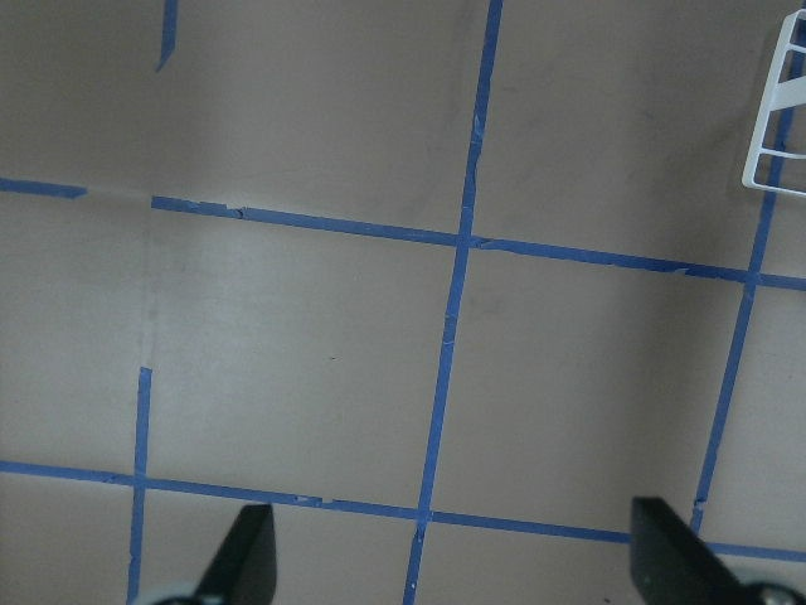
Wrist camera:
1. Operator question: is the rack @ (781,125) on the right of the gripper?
yes
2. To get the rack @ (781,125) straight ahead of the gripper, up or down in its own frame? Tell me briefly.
The gripper should go up.
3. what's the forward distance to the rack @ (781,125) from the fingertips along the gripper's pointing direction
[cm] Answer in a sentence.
In the pointing direction, the distance still to close between the jaws and the rack @ (781,125) is 31.3 centimeters.
